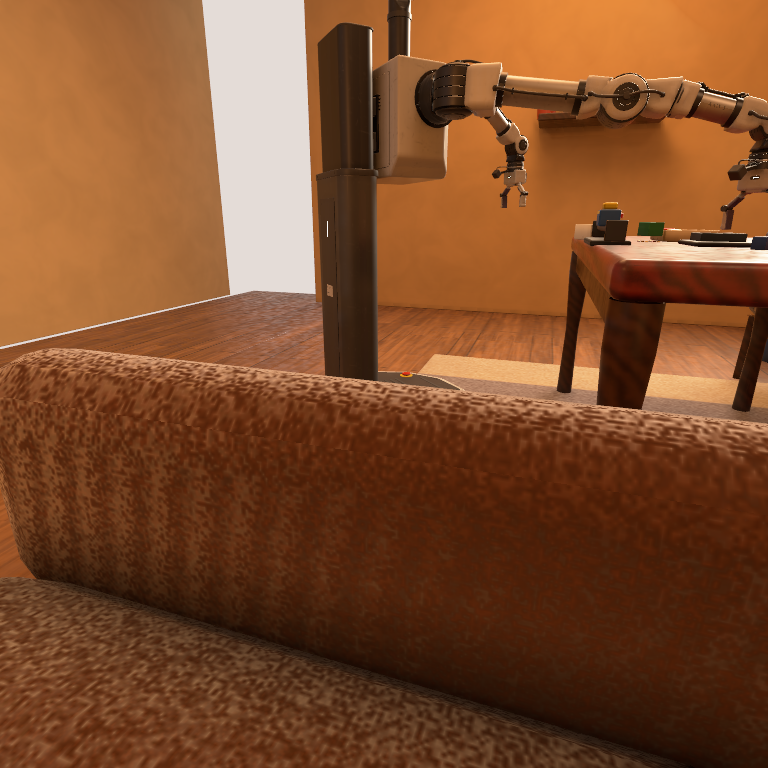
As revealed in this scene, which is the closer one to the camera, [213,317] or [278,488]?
[278,488]

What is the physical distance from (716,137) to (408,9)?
11.587ft

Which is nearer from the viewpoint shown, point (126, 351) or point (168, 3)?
point (126, 351)

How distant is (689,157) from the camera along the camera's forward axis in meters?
3.740

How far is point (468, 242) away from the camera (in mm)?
4438

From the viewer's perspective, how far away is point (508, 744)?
0.741ft

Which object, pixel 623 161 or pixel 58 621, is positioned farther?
pixel 623 161

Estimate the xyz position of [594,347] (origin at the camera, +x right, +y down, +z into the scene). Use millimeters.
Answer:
(1451, -252, 3322)

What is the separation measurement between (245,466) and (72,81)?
4.505 metres

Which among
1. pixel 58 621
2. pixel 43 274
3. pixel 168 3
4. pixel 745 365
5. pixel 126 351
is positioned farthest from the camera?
pixel 168 3

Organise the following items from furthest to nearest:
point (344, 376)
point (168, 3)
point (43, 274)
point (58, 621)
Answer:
point (168, 3)
point (43, 274)
point (344, 376)
point (58, 621)

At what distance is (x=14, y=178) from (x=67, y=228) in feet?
1.482

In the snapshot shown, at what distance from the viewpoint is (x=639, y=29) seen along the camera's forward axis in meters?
3.600

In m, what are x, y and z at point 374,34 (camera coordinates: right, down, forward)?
(-0.082, -3.015, 4.158)

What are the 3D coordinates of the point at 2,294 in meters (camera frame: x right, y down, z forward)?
(-2.541, -0.596, 3.210)

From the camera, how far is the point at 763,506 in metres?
0.211

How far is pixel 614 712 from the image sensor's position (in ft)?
0.842

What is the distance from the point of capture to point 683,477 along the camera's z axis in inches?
8.80

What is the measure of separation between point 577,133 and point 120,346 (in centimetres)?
386.0

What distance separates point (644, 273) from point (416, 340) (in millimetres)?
2717

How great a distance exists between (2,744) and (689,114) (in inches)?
55.11

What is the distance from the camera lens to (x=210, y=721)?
224 mm

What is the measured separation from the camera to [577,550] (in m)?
0.235
